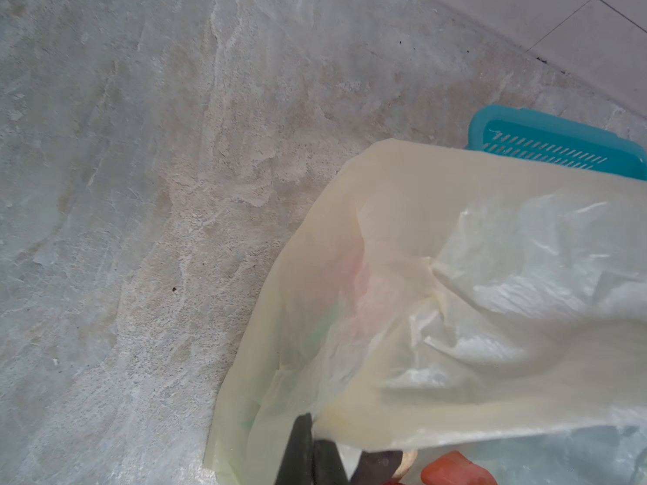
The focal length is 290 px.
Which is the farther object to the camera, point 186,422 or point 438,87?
point 438,87

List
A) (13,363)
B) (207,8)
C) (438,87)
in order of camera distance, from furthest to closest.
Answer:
(438,87) → (207,8) → (13,363)

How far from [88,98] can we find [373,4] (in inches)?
12.51

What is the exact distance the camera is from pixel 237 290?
10.38 inches

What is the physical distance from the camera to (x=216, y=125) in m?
0.27

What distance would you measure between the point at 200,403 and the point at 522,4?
0.59 m

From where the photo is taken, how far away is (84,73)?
239 mm

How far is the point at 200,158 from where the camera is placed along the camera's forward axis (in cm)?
26.5

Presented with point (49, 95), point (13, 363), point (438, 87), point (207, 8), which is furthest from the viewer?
point (438, 87)

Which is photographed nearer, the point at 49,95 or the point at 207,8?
the point at 49,95

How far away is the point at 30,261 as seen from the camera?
212 millimetres

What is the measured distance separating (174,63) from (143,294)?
196 mm

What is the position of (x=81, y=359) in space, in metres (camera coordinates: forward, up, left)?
(0.216, -0.086, 0.190)

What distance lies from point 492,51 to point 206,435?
556 millimetres

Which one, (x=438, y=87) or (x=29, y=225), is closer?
(x=29, y=225)

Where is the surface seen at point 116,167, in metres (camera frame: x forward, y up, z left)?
(0.239, 0.059, 0.174)

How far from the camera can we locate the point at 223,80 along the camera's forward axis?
28.0 centimetres

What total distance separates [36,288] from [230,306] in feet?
0.48

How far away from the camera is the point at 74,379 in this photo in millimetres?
213

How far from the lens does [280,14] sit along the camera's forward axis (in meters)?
0.31

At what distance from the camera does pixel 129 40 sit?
0.25 meters

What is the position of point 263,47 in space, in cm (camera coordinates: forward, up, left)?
(29.9, 18.3, 6.2)

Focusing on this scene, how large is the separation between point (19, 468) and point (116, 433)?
6.3 centimetres
